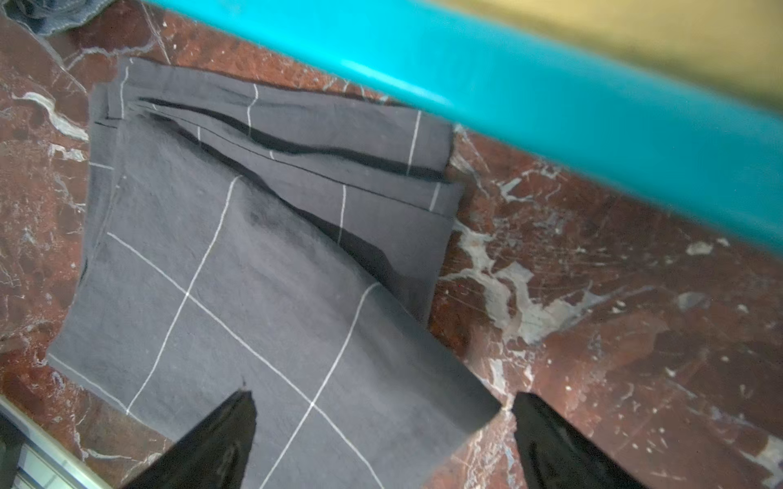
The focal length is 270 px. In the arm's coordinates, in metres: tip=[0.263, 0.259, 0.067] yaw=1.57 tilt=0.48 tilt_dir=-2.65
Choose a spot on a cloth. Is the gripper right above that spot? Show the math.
Cloth: at (259, 190)
Where the gripper would land: (411, 339)
Offset right in the picture ≈ -0.090 m
Offset up in the picture ≈ 0.077 m
Picture right, in the arm's axes = (cos(yaw), sin(yaw)) = (cos(1.57), sin(1.57)) = (0.001, 1.000)
Picture up, in the arm's axes = (-sin(yaw), cos(yaw)) = (-1.000, 0.001)
Move = offset right × picture right + offset up × picture up = -0.090 × (0.001, 1.000) + 0.077 × (-1.000, 0.001) = (-0.077, -0.090) m
Target = tip + move = (0.263, 0.259) + (-0.077, -0.090) = (0.186, 0.169) m
Length of the move = √((-0.077)² + (-0.090)²) = 0.118 m
Lined up (within 0.02 m)? 0.118 ≥ 0.02, so no
